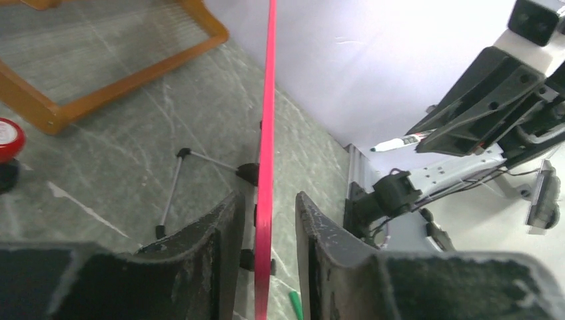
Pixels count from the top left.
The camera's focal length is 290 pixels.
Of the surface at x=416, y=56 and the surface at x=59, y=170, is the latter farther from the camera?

Nope.

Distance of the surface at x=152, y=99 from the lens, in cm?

46.1

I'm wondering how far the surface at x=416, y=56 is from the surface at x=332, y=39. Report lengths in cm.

22.4

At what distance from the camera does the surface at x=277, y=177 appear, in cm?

57.5

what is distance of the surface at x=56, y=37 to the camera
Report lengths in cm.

40.2

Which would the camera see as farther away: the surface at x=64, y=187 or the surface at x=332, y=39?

surface at x=332, y=39

